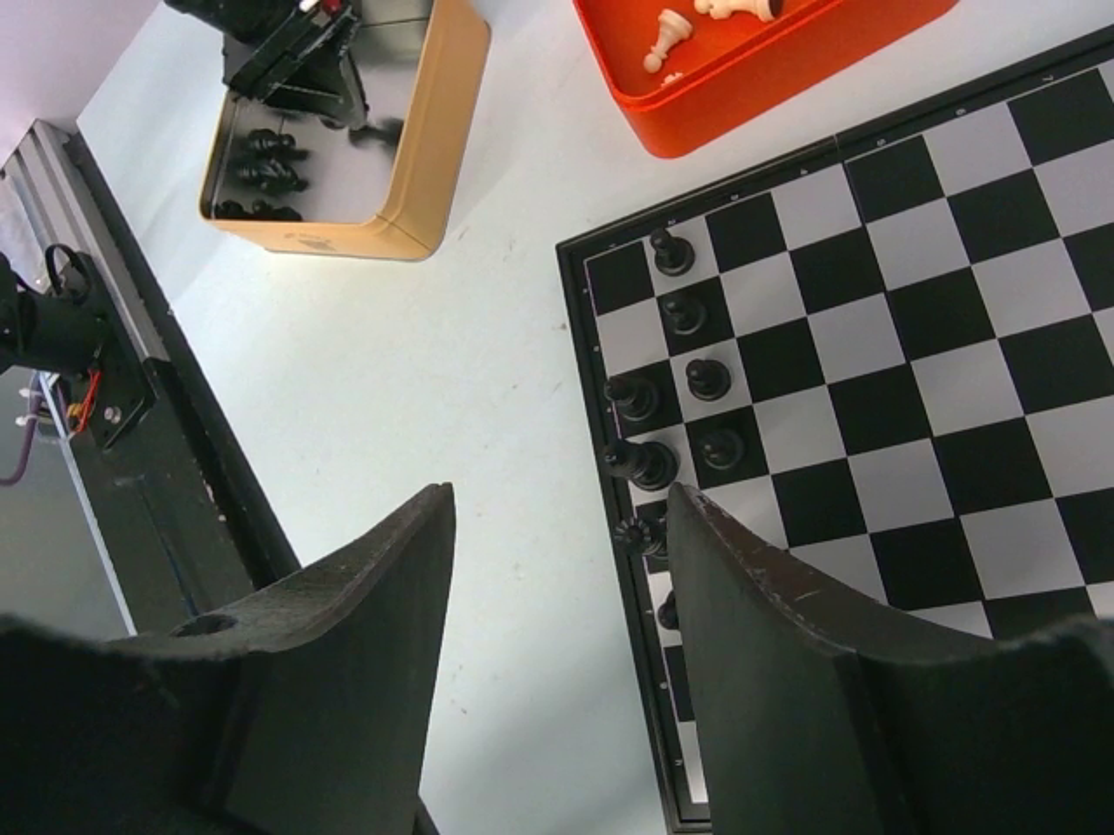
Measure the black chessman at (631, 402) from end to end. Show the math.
True size: about 2.3 cm
Edges: (631, 376), (631, 421)
Size in the image = 421 - 376 = 45 px
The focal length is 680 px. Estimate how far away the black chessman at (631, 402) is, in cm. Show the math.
Distance from the camera = focal length * true size / size in the image = 680 * 2.3 / 45 = 34.8 cm
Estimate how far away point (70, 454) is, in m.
0.60
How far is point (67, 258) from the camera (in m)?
0.64
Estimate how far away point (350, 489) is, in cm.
45.9
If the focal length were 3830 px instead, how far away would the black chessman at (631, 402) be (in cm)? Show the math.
Distance from the camera = focal length * true size / size in the image = 3830 * 2.3 / 45 = 195.8 cm
